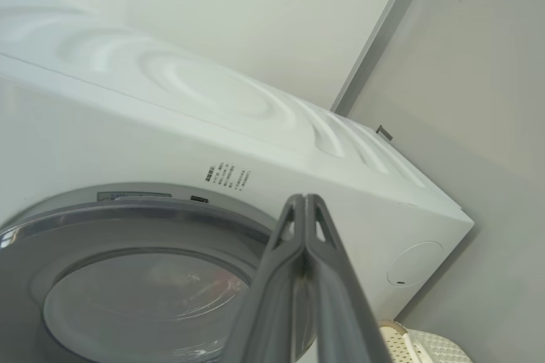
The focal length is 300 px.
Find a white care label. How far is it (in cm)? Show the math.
Pixel: (225, 174)
Opposite edges: (208, 168), (247, 181)
Size in the image = √((247 − 208)² + (181 − 168)²) = 41 px
Actual size ≈ 4.2 cm
Depth = focal length × actual size / size in the image = 300 × 4.2 / 41 = 30.7 cm
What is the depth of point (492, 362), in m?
0.41
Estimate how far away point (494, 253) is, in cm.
45.6
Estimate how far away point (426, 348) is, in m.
0.40
